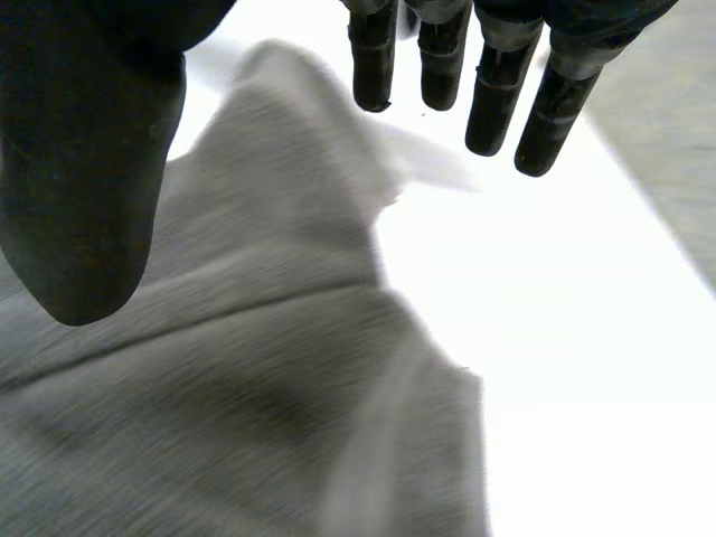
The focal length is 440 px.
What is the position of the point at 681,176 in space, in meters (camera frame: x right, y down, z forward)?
(0.491, -0.133, 0.654)

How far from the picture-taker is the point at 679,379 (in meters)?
0.439

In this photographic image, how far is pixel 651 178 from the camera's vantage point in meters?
0.693

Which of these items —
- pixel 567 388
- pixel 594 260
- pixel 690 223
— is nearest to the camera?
pixel 567 388

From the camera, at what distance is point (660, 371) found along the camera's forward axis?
43.4 centimetres

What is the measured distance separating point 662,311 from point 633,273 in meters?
0.052

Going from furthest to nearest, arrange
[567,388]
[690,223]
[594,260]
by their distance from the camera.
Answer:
[690,223] → [594,260] → [567,388]

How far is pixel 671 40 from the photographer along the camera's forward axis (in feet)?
2.251

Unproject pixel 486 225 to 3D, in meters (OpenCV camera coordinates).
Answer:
(0.138, -0.041, 0.459)

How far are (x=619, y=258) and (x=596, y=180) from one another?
16.7 centimetres

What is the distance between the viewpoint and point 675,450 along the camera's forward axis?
0.388m

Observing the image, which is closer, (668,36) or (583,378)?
(583,378)

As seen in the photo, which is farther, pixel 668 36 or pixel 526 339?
pixel 668 36

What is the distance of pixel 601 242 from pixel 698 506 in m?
0.279

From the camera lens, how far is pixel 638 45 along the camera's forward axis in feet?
2.404

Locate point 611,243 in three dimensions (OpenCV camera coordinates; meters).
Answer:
(0.314, -0.026, 0.535)

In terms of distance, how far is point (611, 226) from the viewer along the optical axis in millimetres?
566

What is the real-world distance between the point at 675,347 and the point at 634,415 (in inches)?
4.95

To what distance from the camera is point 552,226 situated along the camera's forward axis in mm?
500

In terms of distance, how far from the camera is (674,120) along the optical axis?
2.207ft

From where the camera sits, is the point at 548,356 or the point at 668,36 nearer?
the point at 548,356

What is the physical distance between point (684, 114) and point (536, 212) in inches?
14.60

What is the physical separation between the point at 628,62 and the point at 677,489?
0.684m
